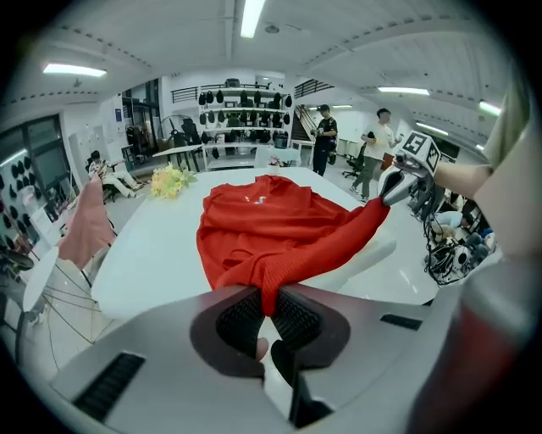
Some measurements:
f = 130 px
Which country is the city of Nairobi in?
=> Kenya
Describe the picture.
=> A gripper holds part of a red garment spread on a white table, with a second gripper at the right and people in the background of a large room.
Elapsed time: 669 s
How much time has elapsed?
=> 669 seconds have elapsed.
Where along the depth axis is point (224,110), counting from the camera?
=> The depth is 2.1m.
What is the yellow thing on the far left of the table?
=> A bunch of flowers
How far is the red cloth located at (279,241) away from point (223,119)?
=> 3.0m
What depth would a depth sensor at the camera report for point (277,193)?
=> Its depth is about 0.4m.
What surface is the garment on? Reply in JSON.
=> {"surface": "white table"}
